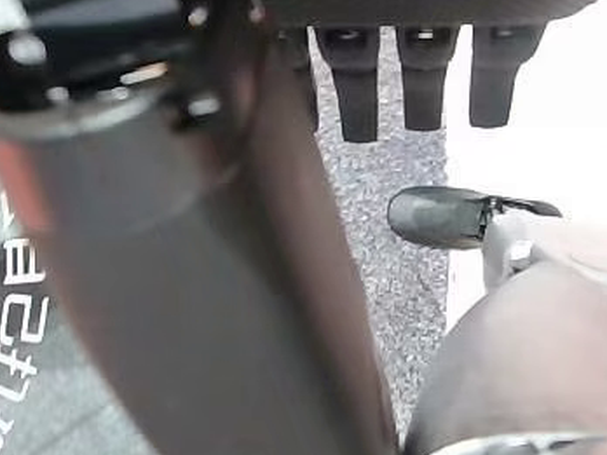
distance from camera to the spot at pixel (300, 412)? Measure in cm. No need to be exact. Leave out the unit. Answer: 7
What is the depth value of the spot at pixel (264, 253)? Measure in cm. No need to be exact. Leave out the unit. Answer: 6
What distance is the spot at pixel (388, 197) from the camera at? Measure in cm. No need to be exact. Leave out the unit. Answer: 64
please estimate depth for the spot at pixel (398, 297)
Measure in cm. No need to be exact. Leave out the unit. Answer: 63
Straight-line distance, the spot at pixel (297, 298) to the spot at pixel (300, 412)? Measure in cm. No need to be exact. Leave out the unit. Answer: 2
